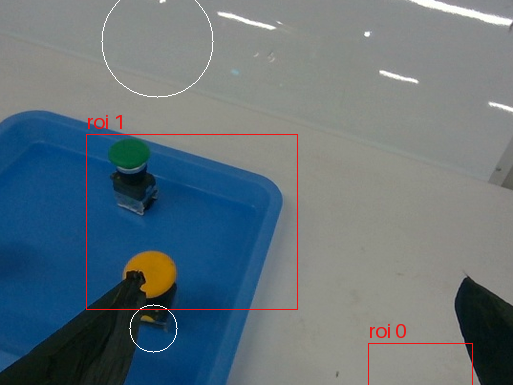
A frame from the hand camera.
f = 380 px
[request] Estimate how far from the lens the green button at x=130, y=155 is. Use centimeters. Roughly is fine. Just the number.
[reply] 36
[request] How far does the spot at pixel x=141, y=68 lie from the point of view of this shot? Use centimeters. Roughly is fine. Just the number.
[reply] 58
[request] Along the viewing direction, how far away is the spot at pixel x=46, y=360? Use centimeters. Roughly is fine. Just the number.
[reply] 7
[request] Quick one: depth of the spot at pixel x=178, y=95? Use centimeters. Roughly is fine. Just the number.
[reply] 56
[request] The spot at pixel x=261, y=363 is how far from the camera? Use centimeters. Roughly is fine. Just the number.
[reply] 32
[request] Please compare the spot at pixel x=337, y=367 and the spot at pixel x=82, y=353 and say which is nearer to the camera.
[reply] spot at pixel x=82, y=353
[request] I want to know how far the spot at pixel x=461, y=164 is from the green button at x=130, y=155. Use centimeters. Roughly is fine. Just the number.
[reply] 45
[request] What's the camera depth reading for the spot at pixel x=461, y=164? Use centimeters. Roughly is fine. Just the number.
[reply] 54
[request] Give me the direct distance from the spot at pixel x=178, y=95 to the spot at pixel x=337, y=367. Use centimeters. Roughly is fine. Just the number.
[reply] 42
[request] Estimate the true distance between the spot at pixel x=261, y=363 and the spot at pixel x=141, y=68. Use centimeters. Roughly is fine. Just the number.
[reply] 46
